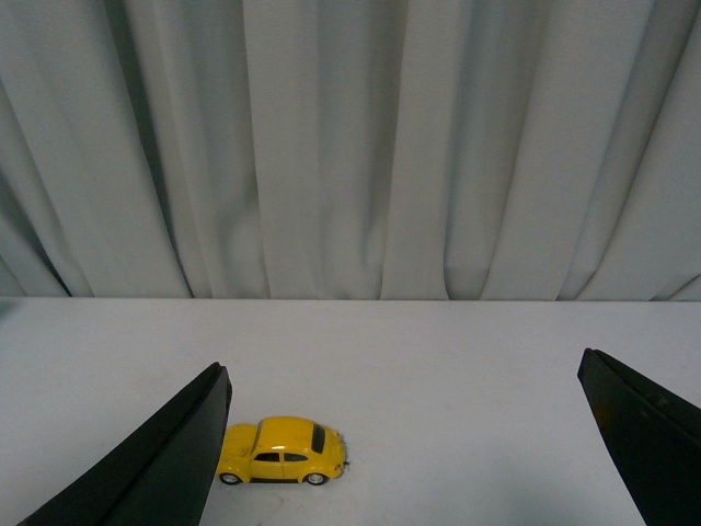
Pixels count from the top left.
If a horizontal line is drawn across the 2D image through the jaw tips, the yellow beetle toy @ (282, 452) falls below it.
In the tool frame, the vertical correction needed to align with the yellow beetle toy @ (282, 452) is 220 mm down.
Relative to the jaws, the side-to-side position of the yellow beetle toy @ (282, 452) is 61 mm left.
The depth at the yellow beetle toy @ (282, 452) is 334 mm.
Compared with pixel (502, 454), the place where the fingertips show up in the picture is higher.
